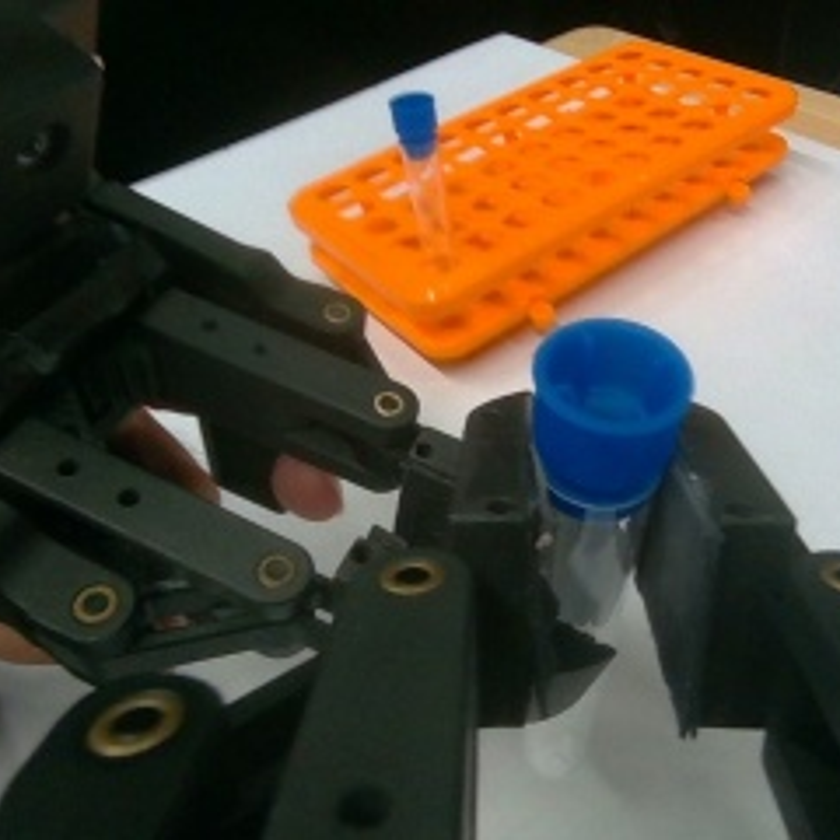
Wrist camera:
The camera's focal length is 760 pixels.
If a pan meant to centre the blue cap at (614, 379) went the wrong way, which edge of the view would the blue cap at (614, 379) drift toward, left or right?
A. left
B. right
B

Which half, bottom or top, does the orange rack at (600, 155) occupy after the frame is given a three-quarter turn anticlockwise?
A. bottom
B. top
A

